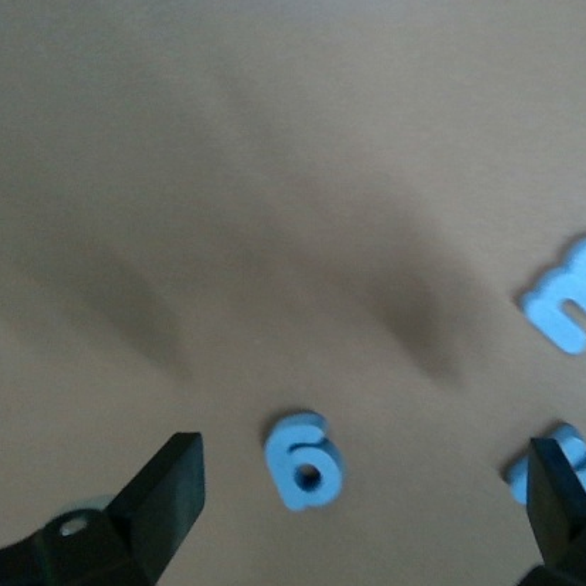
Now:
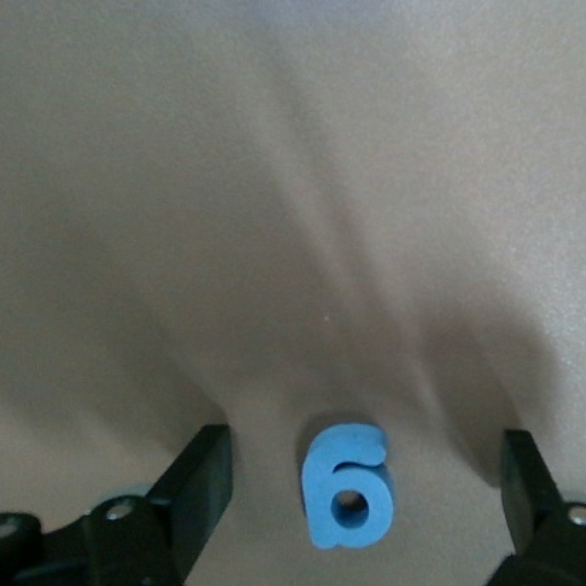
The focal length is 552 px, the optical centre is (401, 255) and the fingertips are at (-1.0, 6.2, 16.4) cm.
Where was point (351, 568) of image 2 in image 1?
[320, 521]
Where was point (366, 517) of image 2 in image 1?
[322, 481]
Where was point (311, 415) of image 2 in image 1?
[266, 413]
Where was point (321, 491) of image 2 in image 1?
[282, 468]
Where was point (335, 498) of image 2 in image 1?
[295, 471]
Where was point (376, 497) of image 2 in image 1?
[325, 466]
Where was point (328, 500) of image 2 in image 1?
[290, 474]
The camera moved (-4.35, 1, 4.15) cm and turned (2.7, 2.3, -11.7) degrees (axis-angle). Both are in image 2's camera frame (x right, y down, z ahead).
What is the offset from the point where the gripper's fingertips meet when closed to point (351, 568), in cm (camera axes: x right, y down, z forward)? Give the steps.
In image 1: (320, 521)
Lens distortion: small
With the camera's turn undone = (320, 521) rotated by (-2.7, -2.3, 11.7) degrees = (238, 531)
Disparity in x = 238 - 351 = -113 px
Pixels from centre = 238 - 401 = -163 px
Depth = (focal length * move right - pixels from centre * move ahead) / disparity = (552 * (-4.35) - (-163) * 4.15) / (-113) = (-2401.2 - (-676.45)) / (-113) = -1724.75 / (-113) = 15.3 cm
Right of the camera = (x - centre x) * depth / focal length = (351 - 401) * 15.3 / 552 = -1.4 cm
Down from the camera = (y - centre y) * depth / focal length = (568 - 255) * 15.3 / 552 = 8.7 cm
Offset = (right, down, depth) - fingertips = (-1.4, 8.7, 15.3) - (-1.0, 6.2, 16.4) = (-0.4, 2.5, -1.1) cm
If I closed now, would that point be between the fingertips? no
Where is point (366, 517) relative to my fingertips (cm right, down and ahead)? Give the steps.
In image 1: (322, 481)
Lens distortion: small
With the camera's turn undone = (322, 481) rotated by (-2.7, -2.3, 11.7) degrees = (249, 490)
Disparity in x = 249 - 366 = -117 px
Pixels from centre = 249 - 401 = -152 px
Depth = (focal length * move right - pixels from centre * move ahead) / disparity = (552 * (-4.35) - (-152) * 4.15) / (-117) = (-2401.2 - (-630.8)) / (-117) = -1770.4 / (-117) = 15.1 cm
Right of the camera = (x - centre x) * depth / focal length = (366 - 401) * 15.1 / 552 = -1.0 cm
Down from the camera = (y - centre y) * depth / focal length = (517 - 255) * 15.1 / 552 = 7.2 cm
Offset = (right, down, depth) - fingertips = (-1.0, 7.2, 15.1) - (-1.0, 6.2, 16.4) = (0.0, 1.0, -1.3) cm
If I closed now, would that point be between the fingertips? yes
